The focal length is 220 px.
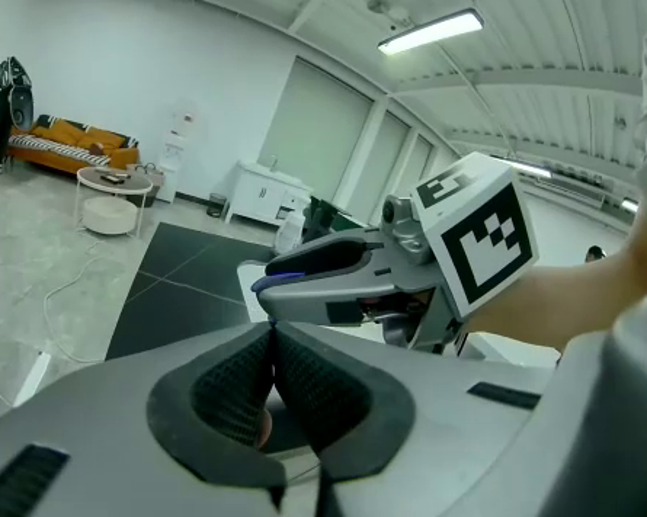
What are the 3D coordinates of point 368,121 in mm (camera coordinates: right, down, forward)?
(890, -2350, 3442)

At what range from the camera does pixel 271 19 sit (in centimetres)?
181.7

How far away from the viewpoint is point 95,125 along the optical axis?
1.530m

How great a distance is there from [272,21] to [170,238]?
11.165ft

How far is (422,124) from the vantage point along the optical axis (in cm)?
392.4

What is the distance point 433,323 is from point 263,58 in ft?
11.525

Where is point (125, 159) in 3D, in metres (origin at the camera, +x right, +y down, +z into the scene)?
(-2.269, -1.105, 1.719)

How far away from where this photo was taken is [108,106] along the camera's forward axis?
4.953 feet

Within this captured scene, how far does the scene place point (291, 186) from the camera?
2.900 metres

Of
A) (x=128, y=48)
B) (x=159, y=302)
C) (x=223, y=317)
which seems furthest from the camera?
(x=128, y=48)

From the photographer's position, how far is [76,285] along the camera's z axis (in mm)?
779

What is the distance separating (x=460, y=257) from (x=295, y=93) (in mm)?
3563

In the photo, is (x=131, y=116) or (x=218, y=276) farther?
(x=131, y=116)

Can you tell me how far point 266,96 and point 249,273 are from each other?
3.095 m

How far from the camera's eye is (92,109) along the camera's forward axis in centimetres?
140.3

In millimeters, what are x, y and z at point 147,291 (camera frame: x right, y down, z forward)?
(-252, 59, 260)

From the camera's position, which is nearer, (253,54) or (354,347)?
(354,347)

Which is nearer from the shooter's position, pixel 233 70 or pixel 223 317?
pixel 223 317

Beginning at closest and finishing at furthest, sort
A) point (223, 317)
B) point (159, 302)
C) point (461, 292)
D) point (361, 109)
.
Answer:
point (461, 292) < point (159, 302) < point (223, 317) < point (361, 109)

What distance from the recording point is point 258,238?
2.635m

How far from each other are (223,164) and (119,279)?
2.219m

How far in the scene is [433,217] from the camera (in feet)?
0.397

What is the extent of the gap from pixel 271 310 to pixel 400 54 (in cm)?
361.7
